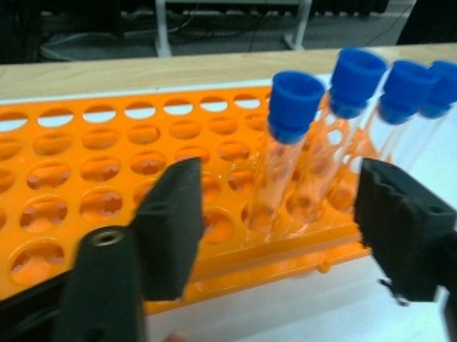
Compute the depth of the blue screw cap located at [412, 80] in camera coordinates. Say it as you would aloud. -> ten centimetres
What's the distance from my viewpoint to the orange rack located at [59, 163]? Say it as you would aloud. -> fifteen centimetres
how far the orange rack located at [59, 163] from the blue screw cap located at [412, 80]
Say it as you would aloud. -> sixteen centimetres
